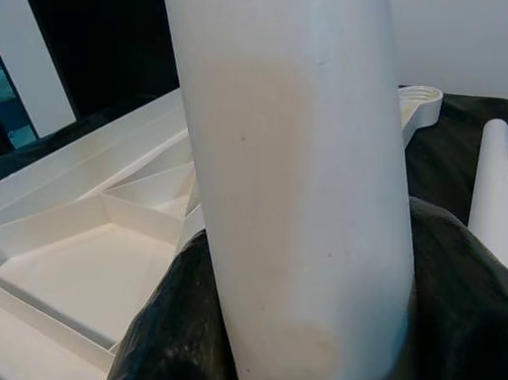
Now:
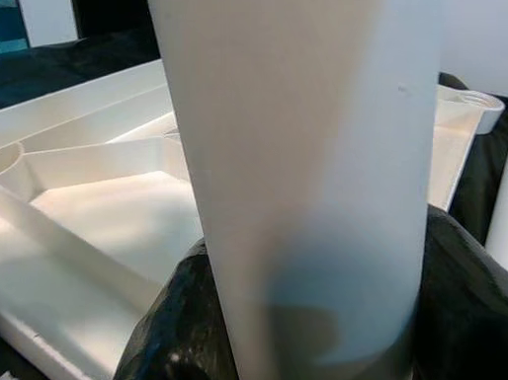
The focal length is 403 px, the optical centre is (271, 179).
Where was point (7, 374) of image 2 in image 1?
out of view
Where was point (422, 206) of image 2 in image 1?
on the gripper
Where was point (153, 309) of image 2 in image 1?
on the gripper
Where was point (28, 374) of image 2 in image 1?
out of view
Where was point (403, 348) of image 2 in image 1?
on the gripper
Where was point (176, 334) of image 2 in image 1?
on the gripper
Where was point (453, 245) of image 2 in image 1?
on the gripper
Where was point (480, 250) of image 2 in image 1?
on the gripper
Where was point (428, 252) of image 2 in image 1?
on the gripper
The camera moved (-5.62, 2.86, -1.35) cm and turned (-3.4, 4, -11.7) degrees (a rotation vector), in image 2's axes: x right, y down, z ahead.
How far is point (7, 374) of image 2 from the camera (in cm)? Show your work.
Match in image 1: out of view, so can't triangulate
Depth ≈ 16.8 cm
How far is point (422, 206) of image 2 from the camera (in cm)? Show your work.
Match in image 1: it moves with the camera, so can't triangulate
Depth ≈ 6.1 cm
